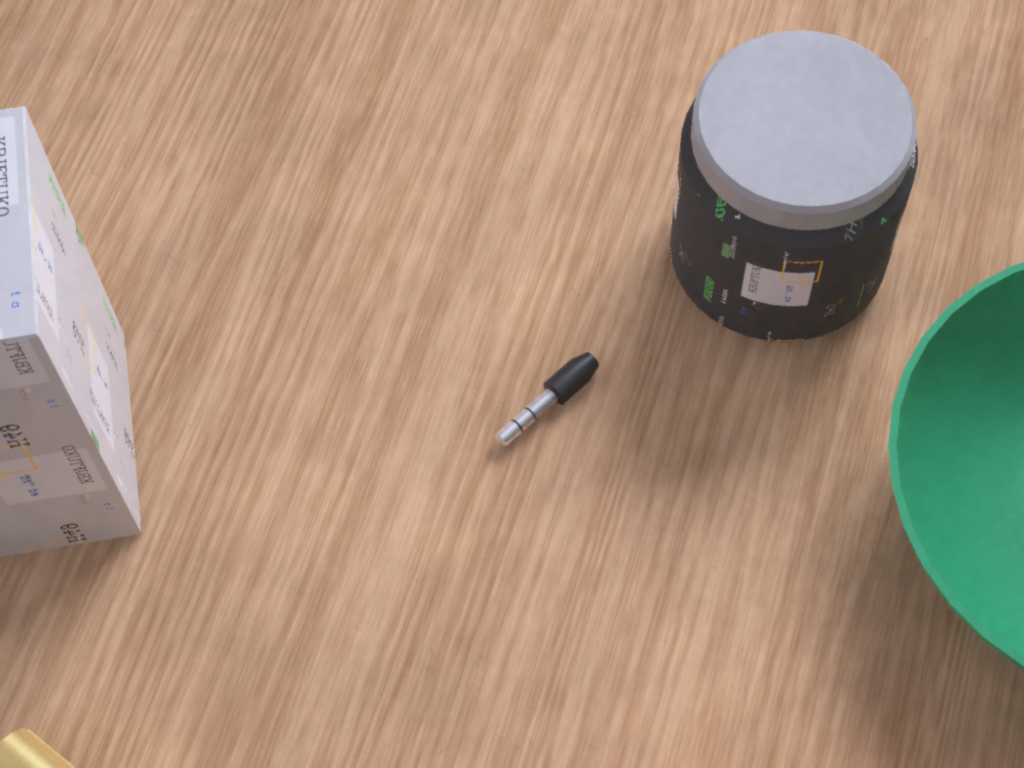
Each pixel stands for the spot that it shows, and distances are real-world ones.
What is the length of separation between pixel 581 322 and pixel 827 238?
120 mm

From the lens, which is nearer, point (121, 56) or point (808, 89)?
point (808, 89)

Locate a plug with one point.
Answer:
(552,394)

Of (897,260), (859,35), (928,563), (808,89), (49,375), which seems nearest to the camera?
(49,375)

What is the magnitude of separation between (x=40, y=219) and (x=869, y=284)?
32.0 cm

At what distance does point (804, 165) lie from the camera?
2.196 ft

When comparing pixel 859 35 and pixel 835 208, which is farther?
pixel 859 35

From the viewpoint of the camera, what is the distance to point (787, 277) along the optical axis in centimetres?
69.6

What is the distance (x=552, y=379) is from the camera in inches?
28.71

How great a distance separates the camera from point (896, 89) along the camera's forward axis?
68.4 cm

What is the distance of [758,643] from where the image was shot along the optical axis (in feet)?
2.260

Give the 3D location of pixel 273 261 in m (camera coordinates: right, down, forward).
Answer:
(-0.100, -0.051, 0.770)

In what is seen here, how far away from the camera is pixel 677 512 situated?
28.11 inches

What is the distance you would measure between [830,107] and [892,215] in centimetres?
4.6

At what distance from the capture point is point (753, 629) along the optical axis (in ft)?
2.269

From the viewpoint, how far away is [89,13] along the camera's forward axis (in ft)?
2.729

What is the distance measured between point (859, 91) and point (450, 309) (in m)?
0.188

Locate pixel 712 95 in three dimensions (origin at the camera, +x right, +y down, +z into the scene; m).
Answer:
(0.075, -0.107, 0.684)
